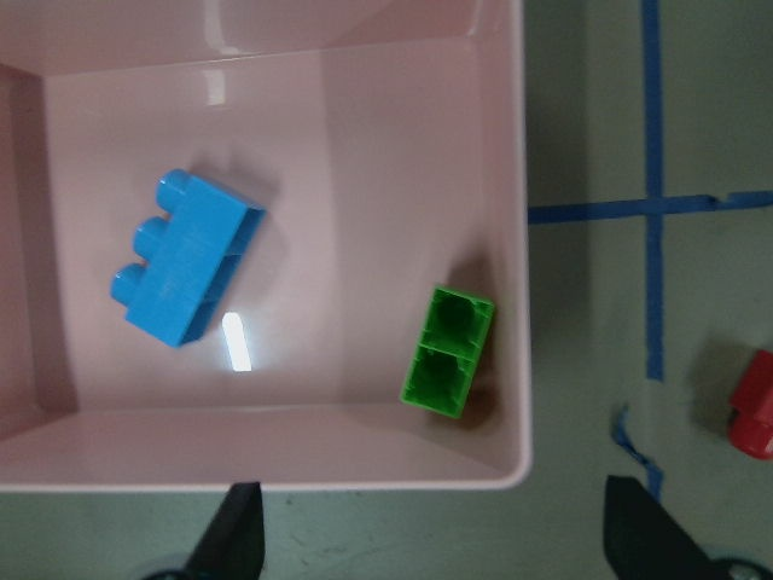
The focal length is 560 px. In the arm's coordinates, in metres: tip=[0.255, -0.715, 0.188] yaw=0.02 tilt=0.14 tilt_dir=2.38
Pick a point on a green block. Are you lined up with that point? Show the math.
Green block: pixel (457, 323)
Spot straight below the gripper: (439, 394)
Error right in the image ~ 0.011 m
Error up in the image ~ 0.037 m
Image right, in the arm's axes = (cos(yaw), sin(yaw)) = (cos(0.02), sin(0.02)) = (1.000, 0.020)
Image up, in the arm's axes = (-sin(yaw), cos(yaw)) = (-0.020, 1.000)
Move = error right * image right + error up * image up = 0.011 * (1.000, 0.020) + 0.037 * (-0.020, 1.000) = (0.010, 0.037) m
New position = tip + move = (0.255, -0.715) + (0.010, 0.037) = (0.265, -0.678) m
Length of the move = sqrt(0.010**2 + 0.037**2) = 0.038 m
Lined up (within 0.02 m)? 0.038 >= 0.02, so no
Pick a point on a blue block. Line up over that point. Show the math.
Blue block: pixel (195, 248)
Spot straight below the gripper: (439, 394)
Error right in the image ~ -0.136 m
Error up in the image ~ 0.083 m
Image right, in the arm's axes = (cos(yaw), sin(yaw)) = (cos(0.02), sin(0.02)) = (1.000, 0.020)
Image up, in the arm's axes = (-sin(yaw), cos(yaw)) = (-0.020, 1.000)
Move = error right * image right + error up * image up = -0.136 * (1.000, 0.020) + 0.083 * (-0.020, 1.000) = (-0.138, 0.080) m
New position = tip + move = (0.255, -0.715) + (-0.138, 0.080) = (0.117, -0.635) m
Length of the move = sqrt((-0.138)**2 + 0.080**2) = 0.160 m
Lined up to begin with (within 0.02 m)? 0.160 >= 0.02, so no
